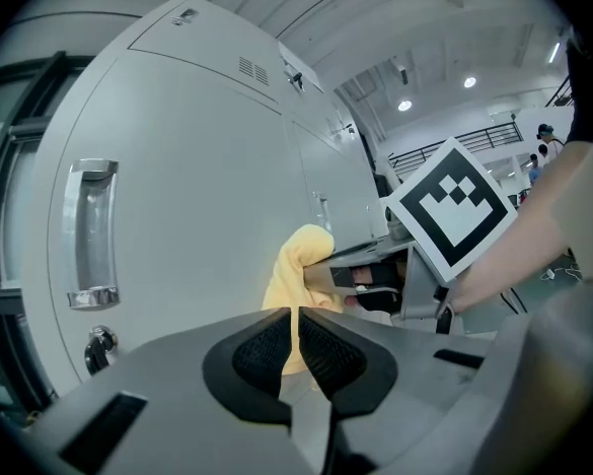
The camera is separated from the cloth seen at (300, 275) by 16 cm.
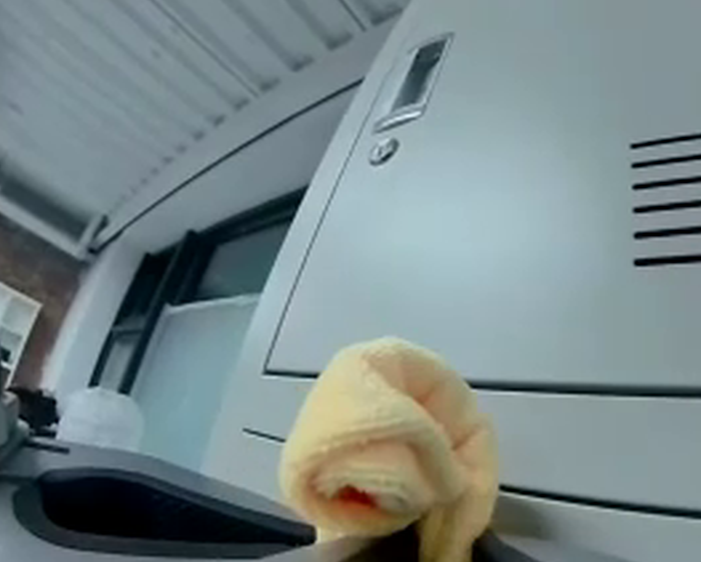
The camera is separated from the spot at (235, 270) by 253 cm.
